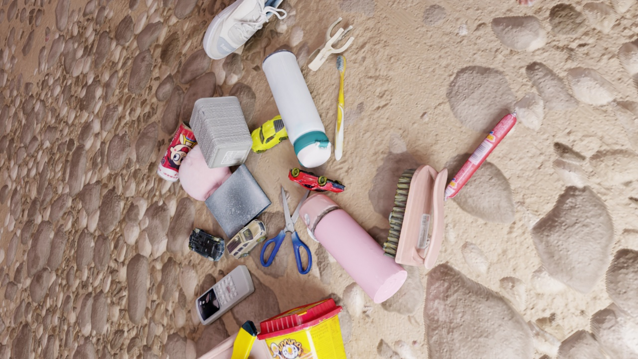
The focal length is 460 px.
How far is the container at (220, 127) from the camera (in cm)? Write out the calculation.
Edges: (220, 97), (220, 167)
True size across the line of sight: about 13.9 cm
Size in the image = 167 - 97 = 70 px
Depth = focal length * true size / size in the image = 460 * 13.9 / 70 = 91.3 cm
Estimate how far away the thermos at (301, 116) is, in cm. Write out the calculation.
Edges: (274, 52), (319, 165)
True size across the line of sight: about 22.0 cm
Size in the image = sqrt((319 - 274)^2 + (165 - 52)^2) = 122 px
Depth = focal length * true size / size in the image = 460 * 22.0 / 122 = 83.0 cm
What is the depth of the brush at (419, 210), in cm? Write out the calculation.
Edges: (427, 165), (407, 265)
True size across the line of sight: about 14.6 cm
Size in the image = sqrt((427 - 407)^2 + (265 - 165)^2) = 102 px
Depth = focal length * true size / size in the image = 460 * 14.6 / 102 = 65.8 cm
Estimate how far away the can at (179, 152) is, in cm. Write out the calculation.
Edges: (190, 128), (164, 179)
True size across the line of sight: about 12.9 cm
Size in the image = sqrt((190 - 164)^2 + (179 - 128)^2) = 57 px
Depth = focal length * true size / size in the image = 460 * 12.9 / 57 = 104.1 cm
